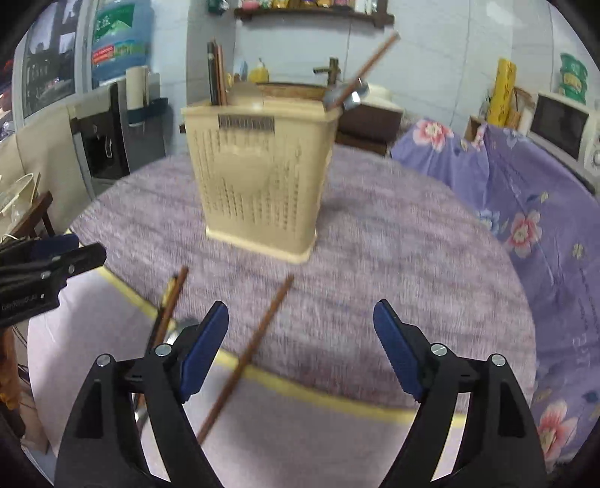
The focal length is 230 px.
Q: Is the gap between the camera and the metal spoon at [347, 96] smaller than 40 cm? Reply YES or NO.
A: YES
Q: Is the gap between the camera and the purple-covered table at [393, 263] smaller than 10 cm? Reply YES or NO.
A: NO
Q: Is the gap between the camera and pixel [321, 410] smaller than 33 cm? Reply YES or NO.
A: YES
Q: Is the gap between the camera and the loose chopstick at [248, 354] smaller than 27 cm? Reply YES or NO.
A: YES
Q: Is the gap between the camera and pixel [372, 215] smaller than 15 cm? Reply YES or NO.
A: NO
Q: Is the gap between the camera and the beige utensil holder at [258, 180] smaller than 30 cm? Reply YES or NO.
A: YES
